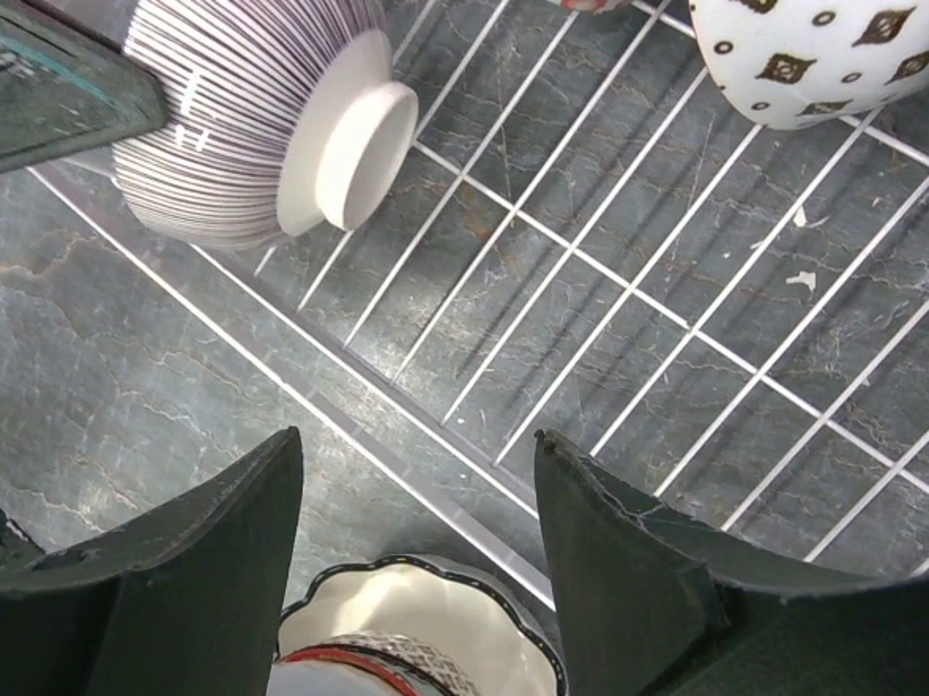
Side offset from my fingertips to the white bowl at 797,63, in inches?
From here, 4 in right.
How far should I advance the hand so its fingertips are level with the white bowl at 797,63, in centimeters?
That'd be 8 cm.
